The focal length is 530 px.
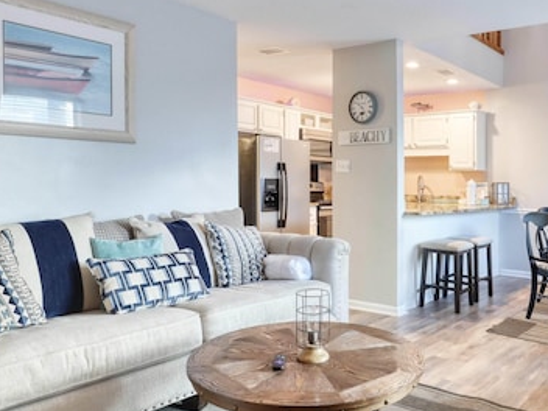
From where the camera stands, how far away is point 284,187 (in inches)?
234

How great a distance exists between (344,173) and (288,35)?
134 cm

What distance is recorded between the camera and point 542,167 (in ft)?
20.2

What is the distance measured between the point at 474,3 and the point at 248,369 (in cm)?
310

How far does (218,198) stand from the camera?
4.22 metres

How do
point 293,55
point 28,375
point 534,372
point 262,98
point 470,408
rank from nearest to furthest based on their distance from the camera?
point 28,375 → point 470,408 → point 534,372 → point 293,55 → point 262,98

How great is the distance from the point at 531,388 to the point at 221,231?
211 centimetres

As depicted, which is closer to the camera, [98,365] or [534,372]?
[98,365]

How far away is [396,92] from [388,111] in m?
0.18

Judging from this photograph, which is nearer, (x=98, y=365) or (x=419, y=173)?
(x=98, y=365)

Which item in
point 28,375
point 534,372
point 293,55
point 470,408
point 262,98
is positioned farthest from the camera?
point 262,98

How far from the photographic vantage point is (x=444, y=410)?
101 inches

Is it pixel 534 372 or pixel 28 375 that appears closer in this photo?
pixel 28 375

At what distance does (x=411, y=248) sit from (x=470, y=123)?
2466 mm

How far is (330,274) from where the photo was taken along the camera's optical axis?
11.4 feet

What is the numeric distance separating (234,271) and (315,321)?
1.38 meters

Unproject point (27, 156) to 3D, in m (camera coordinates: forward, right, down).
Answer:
(3.18, -1.36, -0.27)

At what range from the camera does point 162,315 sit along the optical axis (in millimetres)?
2573

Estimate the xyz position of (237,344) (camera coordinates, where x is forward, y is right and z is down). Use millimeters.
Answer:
(2130, -141, 561)

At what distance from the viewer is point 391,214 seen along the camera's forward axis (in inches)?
183

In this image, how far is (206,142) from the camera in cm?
411

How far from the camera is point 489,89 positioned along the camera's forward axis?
6.62m

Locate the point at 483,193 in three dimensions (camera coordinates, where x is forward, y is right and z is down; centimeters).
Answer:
(616, 254, -14)
